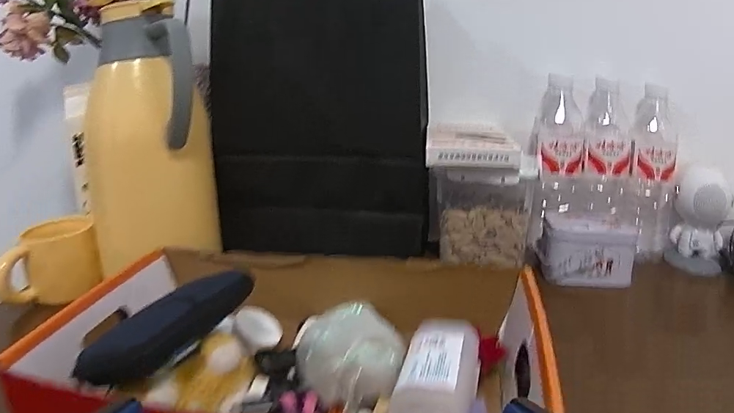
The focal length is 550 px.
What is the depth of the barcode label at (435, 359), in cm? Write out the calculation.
Real size ≈ 3.0 cm
Edges: (406, 356), (459, 363)
Size in pixels = √((459 - 406)² + (363 - 356)²) = 53 px
Depth = focal length × real size / size in pixels = 550 × 3.0 / 53 = 31.1 cm
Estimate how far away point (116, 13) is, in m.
0.478
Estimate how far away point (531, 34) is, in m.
0.605
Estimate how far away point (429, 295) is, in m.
0.448
